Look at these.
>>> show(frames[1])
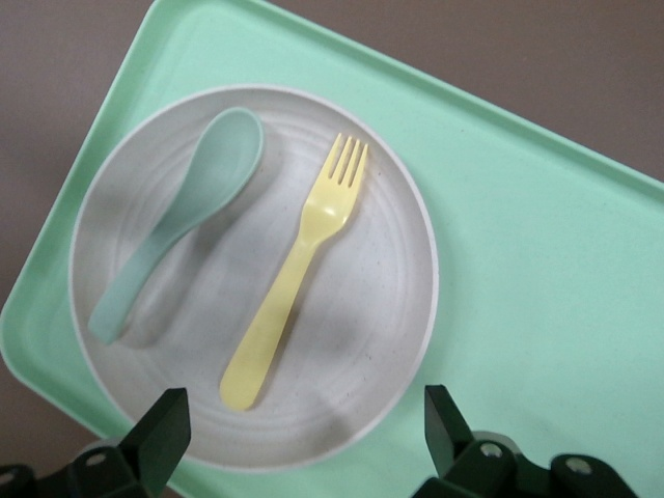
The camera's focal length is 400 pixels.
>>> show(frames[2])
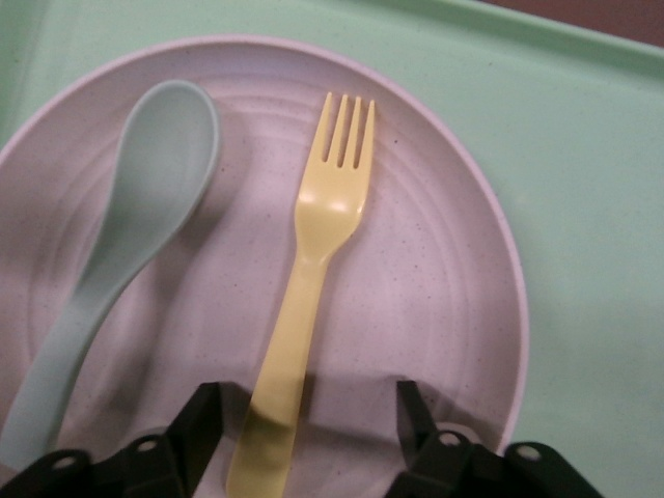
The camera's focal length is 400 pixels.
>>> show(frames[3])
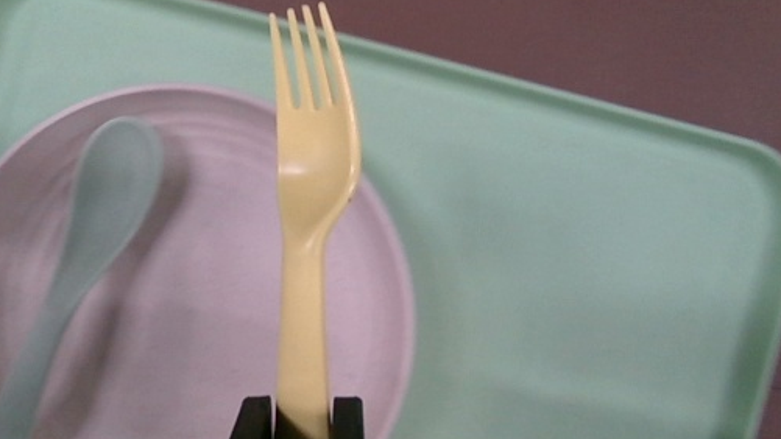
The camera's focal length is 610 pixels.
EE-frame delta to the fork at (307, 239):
right: 0.00 m, up: 0.05 m, back: 0.00 m
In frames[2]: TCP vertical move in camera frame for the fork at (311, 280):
up
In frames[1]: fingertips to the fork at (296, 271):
left: 0.01 m, up: 0.04 m, forward: 0.06 m
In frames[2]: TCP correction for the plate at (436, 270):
right: 0.05 m, up: 0.05 m
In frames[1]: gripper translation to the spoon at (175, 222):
left: 0.07 m, up: 0.07 m, forward: 0.06 m
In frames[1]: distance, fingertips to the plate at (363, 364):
0.06 m
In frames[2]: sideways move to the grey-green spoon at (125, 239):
left: 0.06 m
